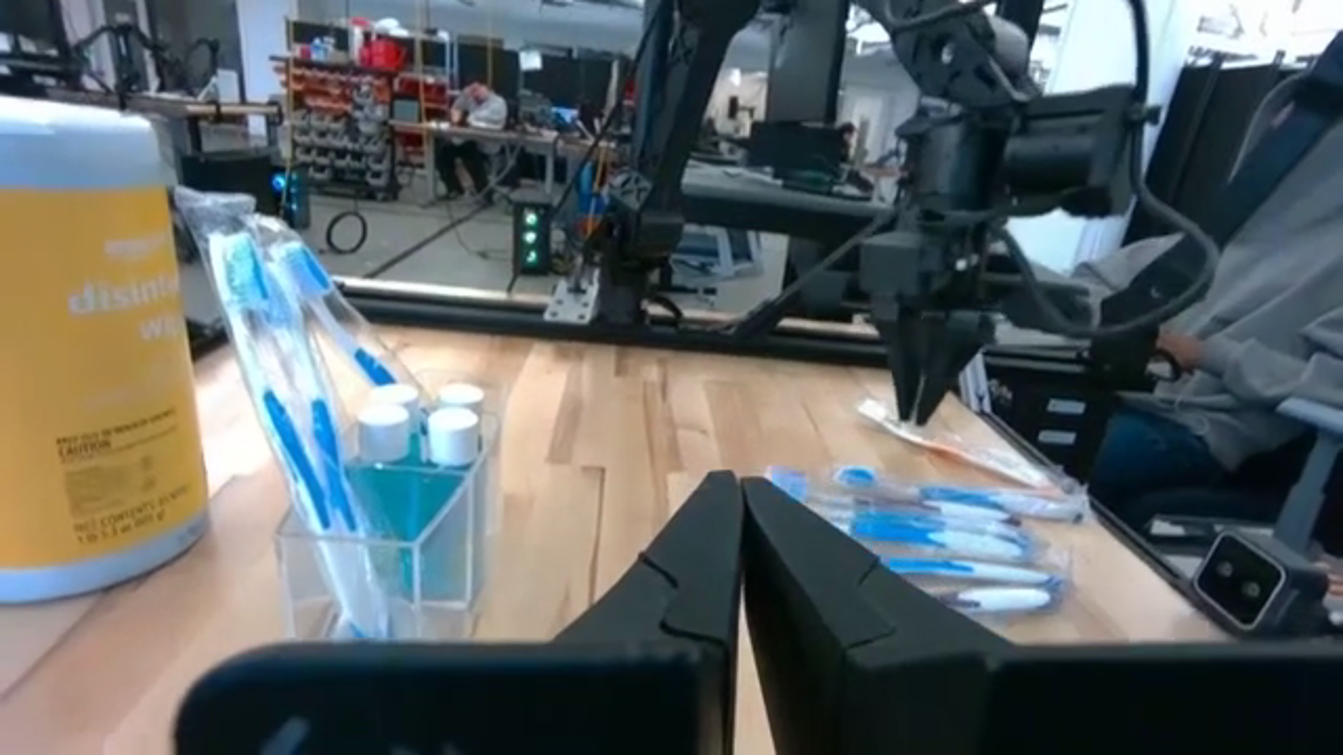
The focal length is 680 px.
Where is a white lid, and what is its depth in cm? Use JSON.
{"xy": [385, 435], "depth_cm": 31.4}
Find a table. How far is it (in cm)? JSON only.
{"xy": [1113, 579], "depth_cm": 43.4}
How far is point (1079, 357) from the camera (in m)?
0.845
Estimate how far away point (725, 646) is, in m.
0.060
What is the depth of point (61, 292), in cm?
27.7
